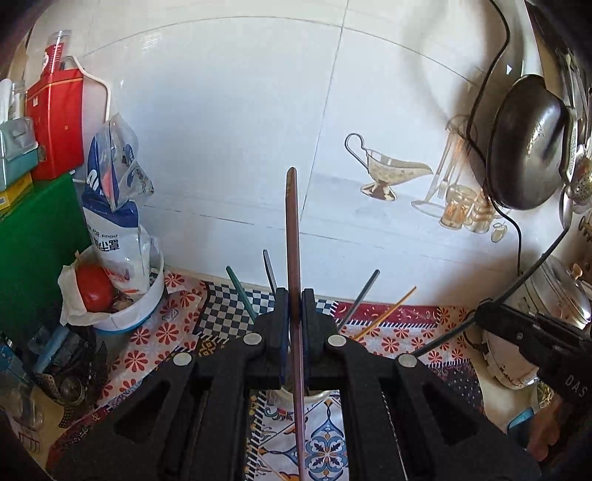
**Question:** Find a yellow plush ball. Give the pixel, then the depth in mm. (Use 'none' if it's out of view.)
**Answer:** none

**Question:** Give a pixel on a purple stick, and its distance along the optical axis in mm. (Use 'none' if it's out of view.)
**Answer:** (x=292, y=228), 129 mm

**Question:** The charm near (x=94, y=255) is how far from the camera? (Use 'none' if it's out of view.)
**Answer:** none

